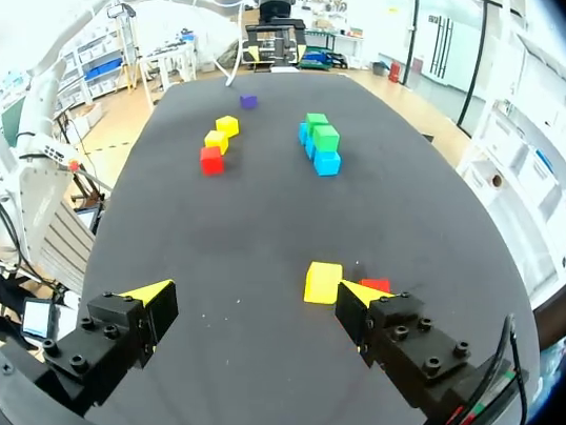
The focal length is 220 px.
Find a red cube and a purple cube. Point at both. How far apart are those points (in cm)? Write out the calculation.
Red cube: at (209, 156), depth ≈ 31.2 cm
Purple cube: at (249, 102), depth ≈ 48.1 cm
Gap across the image ≈ 17.5 cm
Depth gap = 48.1 − 31.2 = 16.9 cm
Straight-line distance = √(gap across the image² + depth gap²) = √(17.5² + 16.9²) = 24.3 cm
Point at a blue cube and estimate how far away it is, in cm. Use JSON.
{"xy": [326, 161], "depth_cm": 30.7}
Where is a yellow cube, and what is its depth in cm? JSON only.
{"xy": [324, 276], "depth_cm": 19.0}
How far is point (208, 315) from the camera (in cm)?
19.4
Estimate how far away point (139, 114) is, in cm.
227.6
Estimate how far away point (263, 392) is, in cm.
14.3
